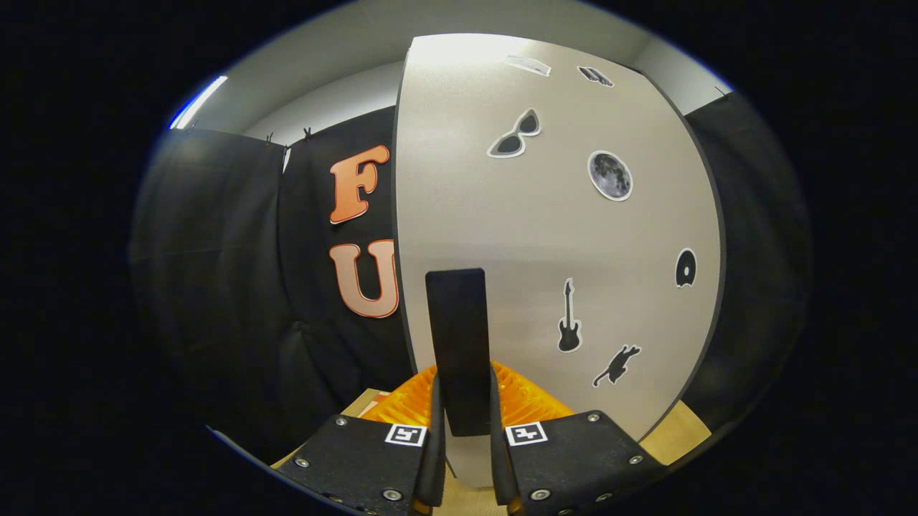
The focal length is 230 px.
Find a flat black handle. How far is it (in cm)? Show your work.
Location: (457, 337)
Opposite edges: (434, 355), (489, 351)
Size in the image = √((489 − 434)² + (355 − 351)²) = 55 px
Physical size ≈ 2.9 cm
Depth = focal length × physical size / size in the image = 230 × 2.9 / 55 = 12.1 cm
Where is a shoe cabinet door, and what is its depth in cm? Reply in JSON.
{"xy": [516, 237], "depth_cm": 14.5}
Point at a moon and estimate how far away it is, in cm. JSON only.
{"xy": [610, 175], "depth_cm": 13.8}
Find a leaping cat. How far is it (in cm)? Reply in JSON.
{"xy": [617, 365], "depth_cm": 14.8}
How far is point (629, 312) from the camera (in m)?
0.14
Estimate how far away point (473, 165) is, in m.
0.14
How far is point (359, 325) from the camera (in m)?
0.72
